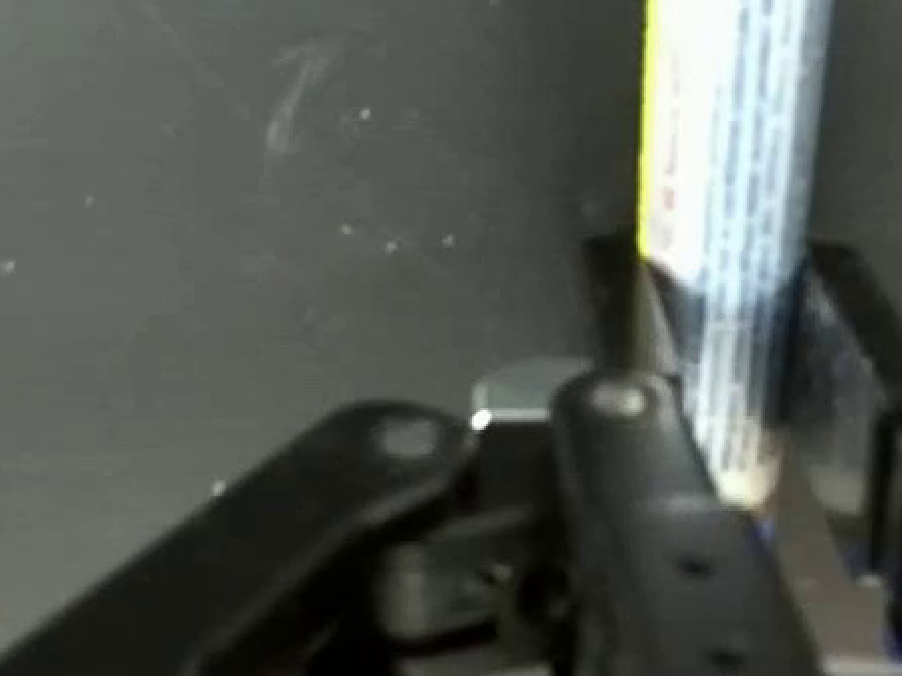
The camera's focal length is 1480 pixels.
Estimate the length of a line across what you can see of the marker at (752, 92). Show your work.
Physical size ≈ 1.9 cm
Edge pixels: (642, 80), (820, 100)
Size in pixels = sqrt((820 - 642)^2 + (100 - 80)^2) = 179 px
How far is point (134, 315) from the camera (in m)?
0.18
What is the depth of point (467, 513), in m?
0.12
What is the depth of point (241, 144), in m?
0.18
